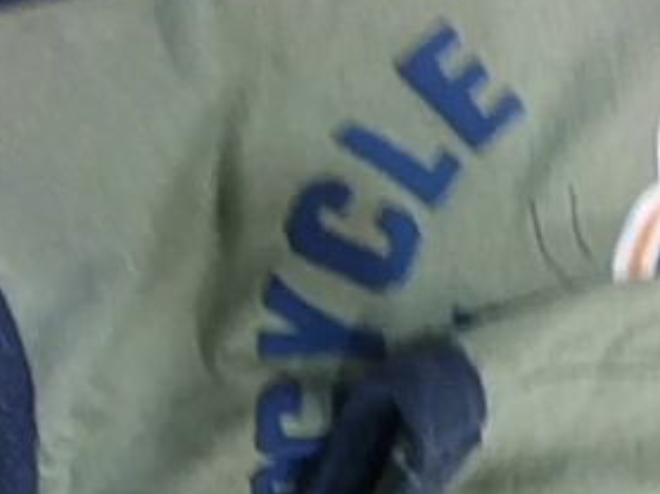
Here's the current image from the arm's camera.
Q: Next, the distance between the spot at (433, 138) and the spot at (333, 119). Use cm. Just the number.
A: 2.2
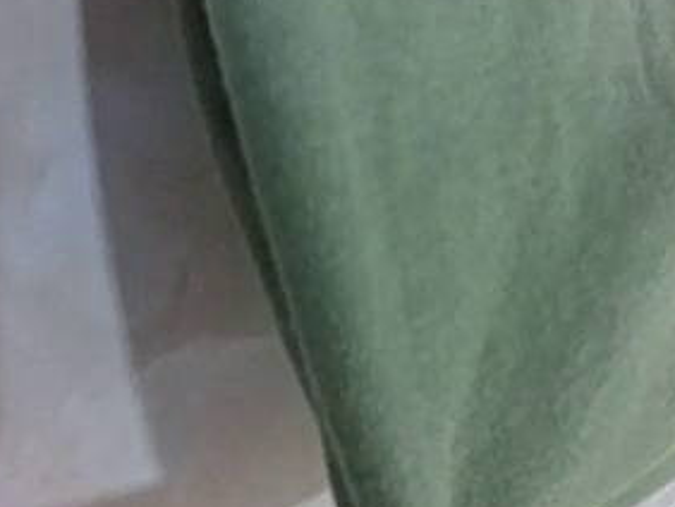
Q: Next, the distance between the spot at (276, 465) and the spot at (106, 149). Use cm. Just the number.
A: 6.6
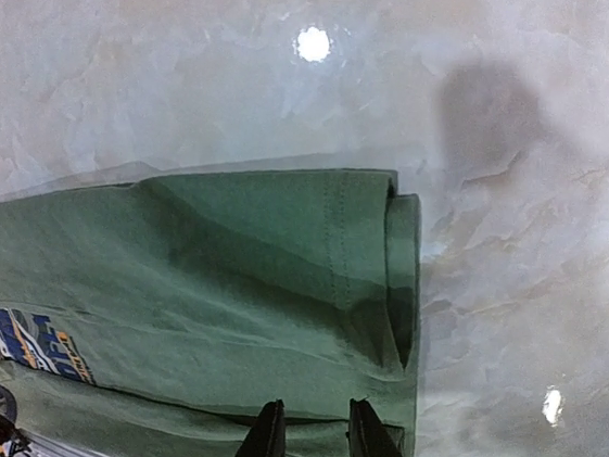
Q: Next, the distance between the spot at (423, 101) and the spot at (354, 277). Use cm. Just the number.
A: 7.3
